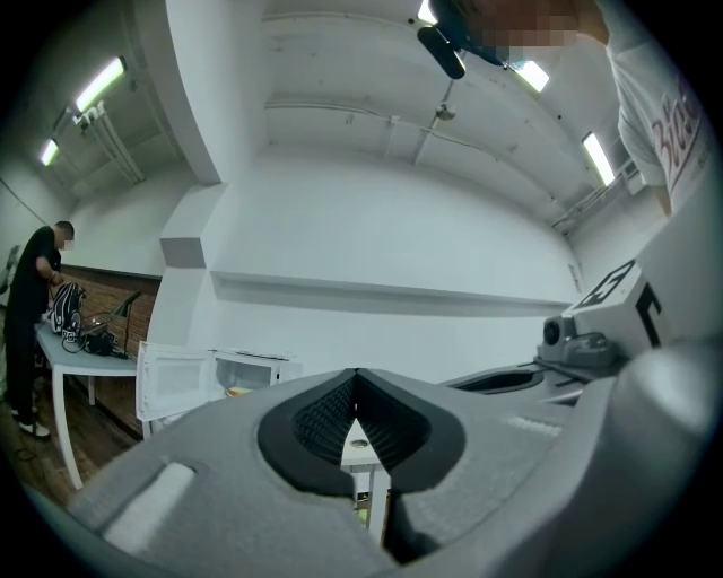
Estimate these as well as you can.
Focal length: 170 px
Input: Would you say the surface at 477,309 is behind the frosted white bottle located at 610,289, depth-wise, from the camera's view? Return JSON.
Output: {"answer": null}
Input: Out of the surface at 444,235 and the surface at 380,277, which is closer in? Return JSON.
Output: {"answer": "surface at 380,277"}
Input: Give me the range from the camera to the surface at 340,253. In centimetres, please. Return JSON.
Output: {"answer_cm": 111.8}
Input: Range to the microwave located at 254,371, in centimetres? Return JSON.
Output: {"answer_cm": 84.1}
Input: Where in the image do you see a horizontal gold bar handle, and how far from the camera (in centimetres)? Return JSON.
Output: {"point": null, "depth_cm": null}
